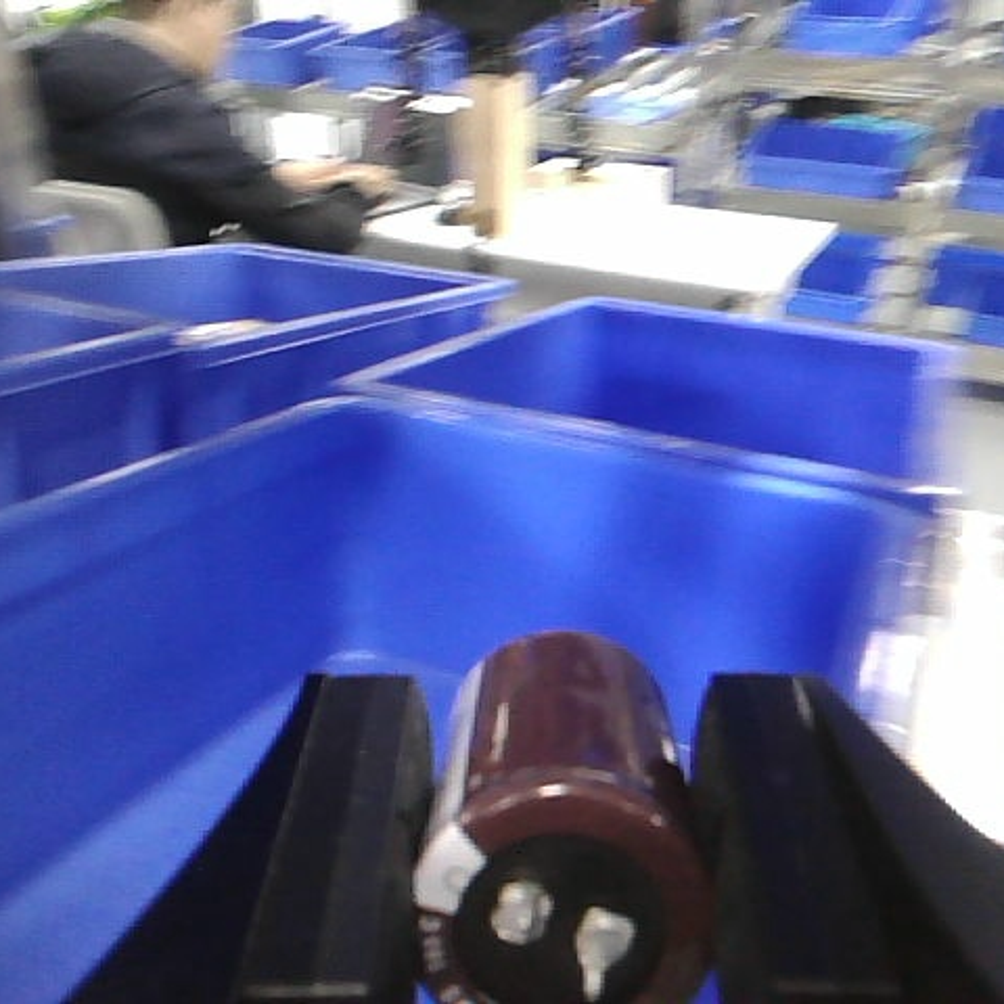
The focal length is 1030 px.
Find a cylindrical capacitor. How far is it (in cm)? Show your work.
Location: (561, 827)
Opposite edges: (436, 817), (691, 817)
Span in pixels = 691 − 436 = 255 px
True span ≈ 2.6 cm
Depth = focal length × true span / span in pixels = 1030 × 2.6 / 255 = 10.5 cm
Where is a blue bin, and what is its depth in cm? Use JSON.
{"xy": [141, 626], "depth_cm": 45.0}
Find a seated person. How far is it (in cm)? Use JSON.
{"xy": [164, 126], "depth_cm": 153.9}
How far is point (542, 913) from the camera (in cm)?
10.1
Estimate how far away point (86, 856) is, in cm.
43.8
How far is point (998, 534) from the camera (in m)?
0.937
